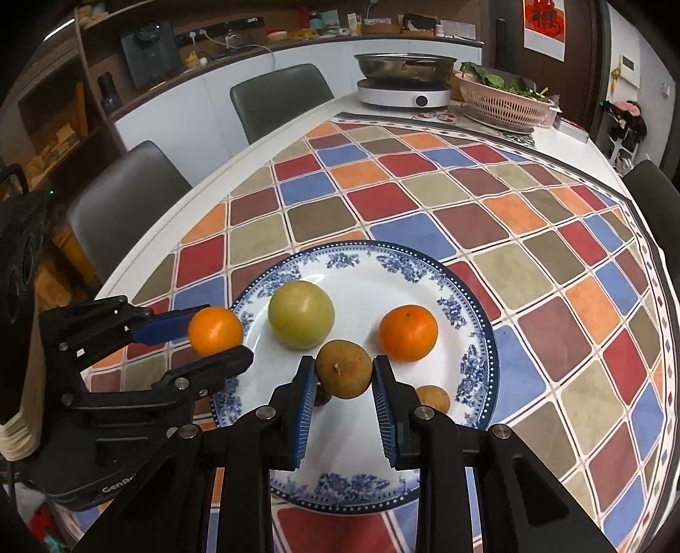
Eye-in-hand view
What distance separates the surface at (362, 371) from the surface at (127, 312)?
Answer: ~14.4 centimetres
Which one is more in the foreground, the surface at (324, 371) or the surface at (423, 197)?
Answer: the surface at (324, 371)
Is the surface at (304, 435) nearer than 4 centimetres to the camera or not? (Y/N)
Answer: N
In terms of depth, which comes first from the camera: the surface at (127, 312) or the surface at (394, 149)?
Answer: the surface at (127, 312)
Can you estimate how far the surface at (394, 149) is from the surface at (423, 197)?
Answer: ~14.9 centimetres
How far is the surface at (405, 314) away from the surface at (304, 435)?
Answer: ~11.2 centimetres
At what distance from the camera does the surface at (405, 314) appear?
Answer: ~16.9 centimetres
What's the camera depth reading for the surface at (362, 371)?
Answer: ~10.7 centimetres
